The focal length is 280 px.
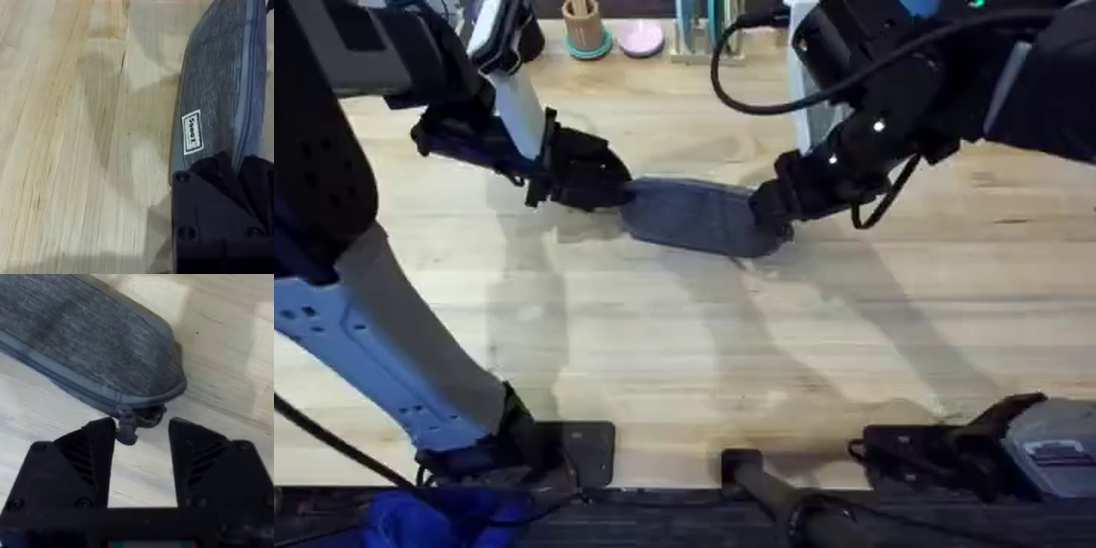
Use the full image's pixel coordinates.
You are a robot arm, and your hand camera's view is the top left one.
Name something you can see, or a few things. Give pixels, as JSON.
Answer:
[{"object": "bag", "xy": [218, 99]}]

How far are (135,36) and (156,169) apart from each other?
0.172 metres

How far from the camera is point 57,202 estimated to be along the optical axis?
0.820 ft

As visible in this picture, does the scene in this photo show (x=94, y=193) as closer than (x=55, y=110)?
Yes

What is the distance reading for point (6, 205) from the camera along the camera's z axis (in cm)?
24.9

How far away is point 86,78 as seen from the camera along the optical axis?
310 mm

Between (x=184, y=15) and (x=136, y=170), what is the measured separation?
0.223 m

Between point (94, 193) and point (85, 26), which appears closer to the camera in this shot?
point (94, 193)

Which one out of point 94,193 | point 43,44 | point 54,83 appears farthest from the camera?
point 43,44

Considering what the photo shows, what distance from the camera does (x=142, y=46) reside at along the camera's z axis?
334 mm

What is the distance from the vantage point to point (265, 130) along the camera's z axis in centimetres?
28.7

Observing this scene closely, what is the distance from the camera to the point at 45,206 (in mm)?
248

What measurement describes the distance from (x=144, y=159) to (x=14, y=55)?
7.39 inches

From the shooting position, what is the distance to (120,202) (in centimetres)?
25.1

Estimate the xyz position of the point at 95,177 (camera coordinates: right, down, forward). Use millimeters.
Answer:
(-38, 38, 260)

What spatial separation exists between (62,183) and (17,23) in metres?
0.208

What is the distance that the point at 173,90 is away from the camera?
0.307 meters

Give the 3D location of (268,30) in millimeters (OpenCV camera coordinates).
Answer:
(175, -142, 355)
